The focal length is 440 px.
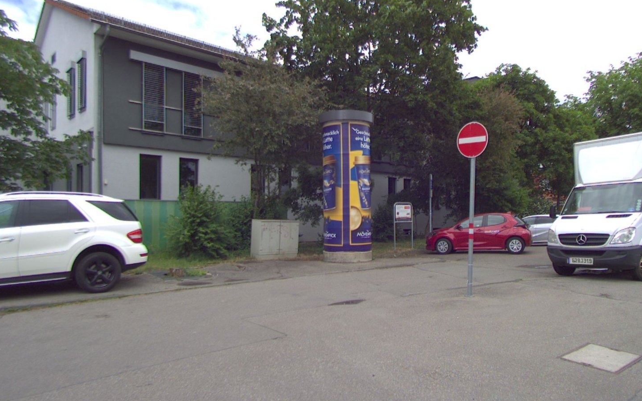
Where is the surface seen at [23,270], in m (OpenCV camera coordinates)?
(-4.97, 1.13, 7.67)

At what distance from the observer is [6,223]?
7.56 meters

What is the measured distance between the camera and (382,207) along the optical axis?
20.9m

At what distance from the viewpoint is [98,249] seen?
8566 millimetres

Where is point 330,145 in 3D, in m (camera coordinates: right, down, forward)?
(0.29, -1.51, 12.58)

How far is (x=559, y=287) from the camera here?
25.9 ft

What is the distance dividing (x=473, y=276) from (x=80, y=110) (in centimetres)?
1491

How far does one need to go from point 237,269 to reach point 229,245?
361 centimetres

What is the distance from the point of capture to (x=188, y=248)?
13025 millimetres

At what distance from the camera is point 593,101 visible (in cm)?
4468

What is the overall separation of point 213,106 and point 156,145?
15.6 feet

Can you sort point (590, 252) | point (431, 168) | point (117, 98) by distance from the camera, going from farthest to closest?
point (431, 168)
point (117, 98)
point (590, 252)

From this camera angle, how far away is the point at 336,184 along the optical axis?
492 inches

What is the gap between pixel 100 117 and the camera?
15.7 m

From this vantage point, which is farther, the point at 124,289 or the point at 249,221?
the point at 249,221

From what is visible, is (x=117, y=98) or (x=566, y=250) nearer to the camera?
(x=566, y=250)

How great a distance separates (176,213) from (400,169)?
12.1 m

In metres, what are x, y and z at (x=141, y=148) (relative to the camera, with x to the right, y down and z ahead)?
(-6.58, -1.82, 16.62)

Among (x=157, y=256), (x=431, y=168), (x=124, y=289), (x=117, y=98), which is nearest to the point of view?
(x=124, y=289)

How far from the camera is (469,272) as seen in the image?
1030cm

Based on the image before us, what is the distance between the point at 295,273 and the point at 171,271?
283 centimetres

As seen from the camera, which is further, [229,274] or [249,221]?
[249,221]

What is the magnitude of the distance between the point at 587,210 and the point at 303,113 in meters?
8.05
